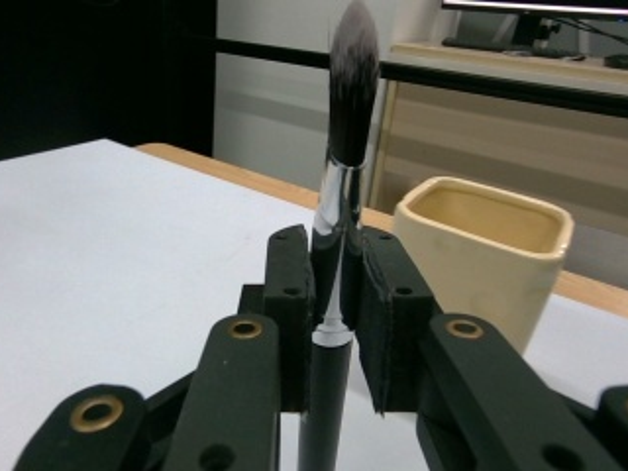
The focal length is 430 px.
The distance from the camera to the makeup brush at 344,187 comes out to 80 millimetres.
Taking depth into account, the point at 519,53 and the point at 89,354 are 1430 millimetres apart.
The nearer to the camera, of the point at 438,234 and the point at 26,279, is the point at 438,234.
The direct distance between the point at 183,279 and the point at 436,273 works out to 204 millimetres.
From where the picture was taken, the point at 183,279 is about 334 millimetres away.
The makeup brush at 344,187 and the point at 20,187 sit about 502 millimetres from each other.
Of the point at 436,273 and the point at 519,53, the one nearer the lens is the point at 436,273.
